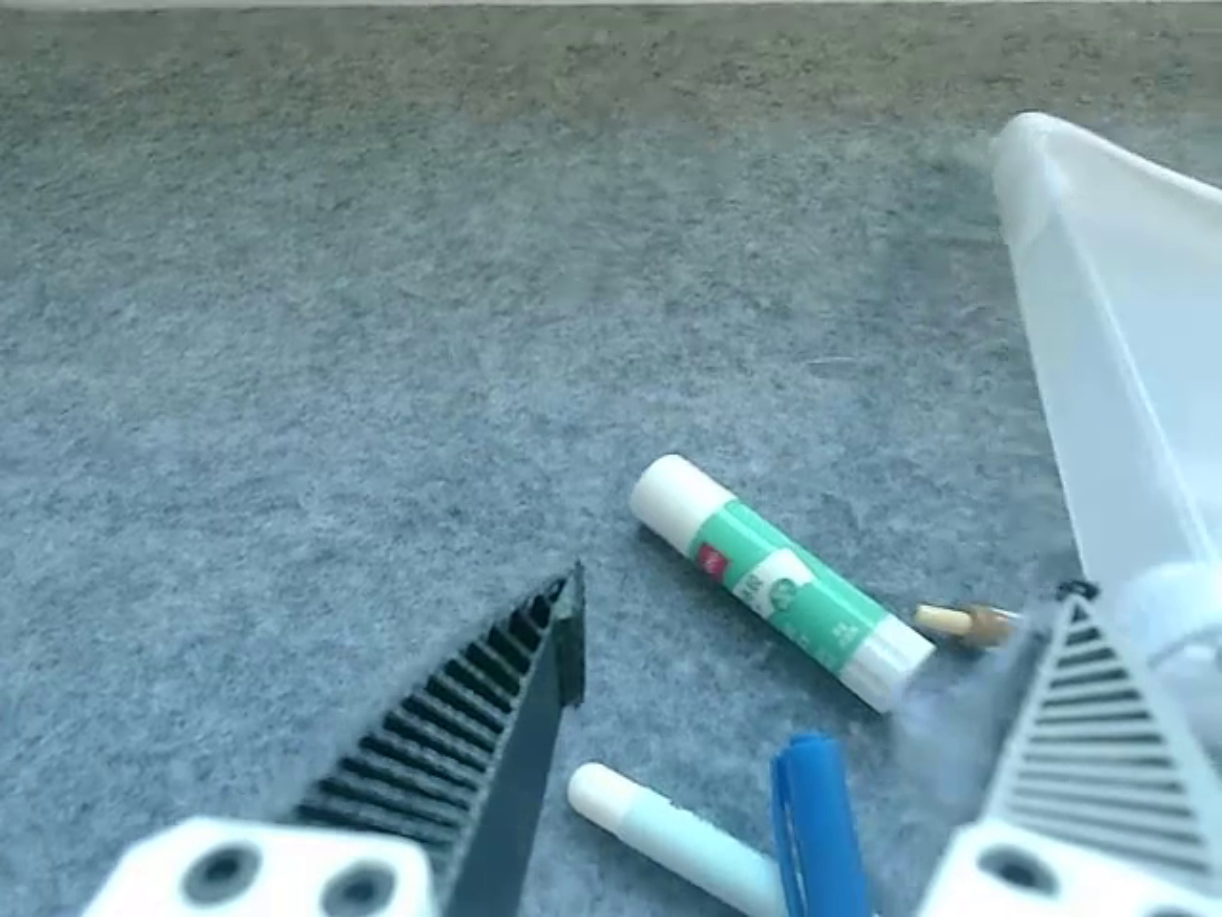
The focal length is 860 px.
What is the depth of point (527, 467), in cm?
25.2
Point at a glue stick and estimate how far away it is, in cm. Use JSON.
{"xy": [774, 579], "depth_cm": 20.7}
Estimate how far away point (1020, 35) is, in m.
0.38
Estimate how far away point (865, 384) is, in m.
0.26
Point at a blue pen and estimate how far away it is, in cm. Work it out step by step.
Position in the image: (821, 841)
Opposite edges: (773, 837), (854, 821)
Size in the image = √((854 − 773)² + (837 − 821)²) = 83 px
Actual size ≈ 1.6 cm
Depth = focal length × actual size / size in the image = 860 × 1.6 / 83 = 16.6 cm
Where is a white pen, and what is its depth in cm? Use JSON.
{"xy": [659, 837], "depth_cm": 18.1}
